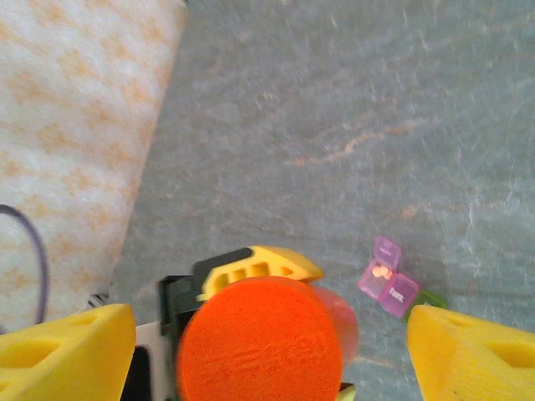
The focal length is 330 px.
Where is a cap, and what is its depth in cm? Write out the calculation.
Pixel: (260, 346)
Endpoints: (181, 338), (338, 338)
Size in the image = 338 - 181 = 157 px
True size ≈ 5.1 cm
Distance from the camera = focal length · true size / size in the image = 330 · 5.1 / 157 = 10.7 cm
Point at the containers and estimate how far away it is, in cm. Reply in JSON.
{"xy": [389, 285], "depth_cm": 34.8}
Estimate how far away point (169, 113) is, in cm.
67.3
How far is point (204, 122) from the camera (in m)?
0.60
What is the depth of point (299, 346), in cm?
9.6
